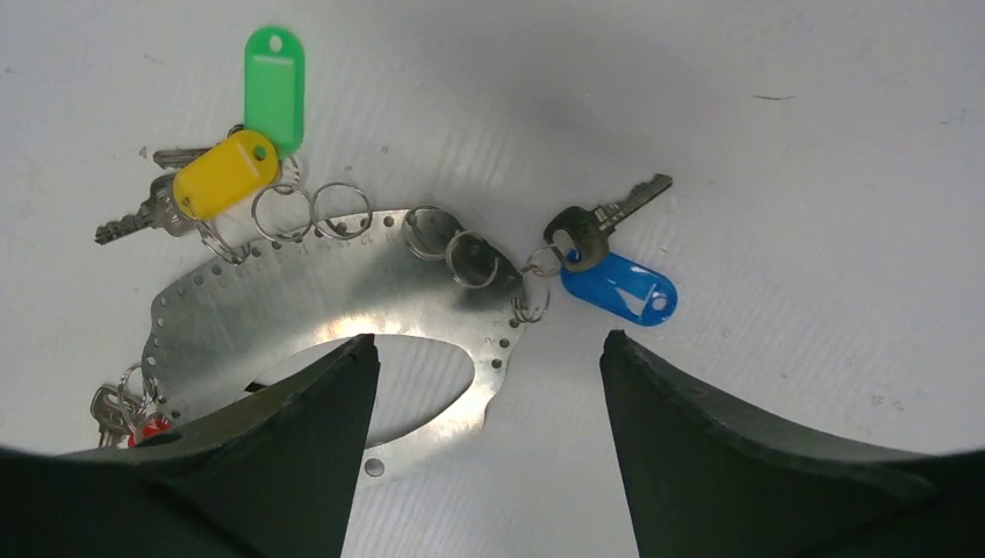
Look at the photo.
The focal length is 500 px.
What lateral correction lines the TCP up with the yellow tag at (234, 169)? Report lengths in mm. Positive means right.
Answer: -101
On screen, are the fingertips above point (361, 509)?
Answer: yep
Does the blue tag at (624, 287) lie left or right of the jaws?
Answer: right
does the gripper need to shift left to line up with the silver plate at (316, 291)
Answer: yep
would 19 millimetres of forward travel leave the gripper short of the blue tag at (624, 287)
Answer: yep
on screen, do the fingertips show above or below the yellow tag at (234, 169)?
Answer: below
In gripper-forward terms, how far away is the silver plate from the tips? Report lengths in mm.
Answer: 52
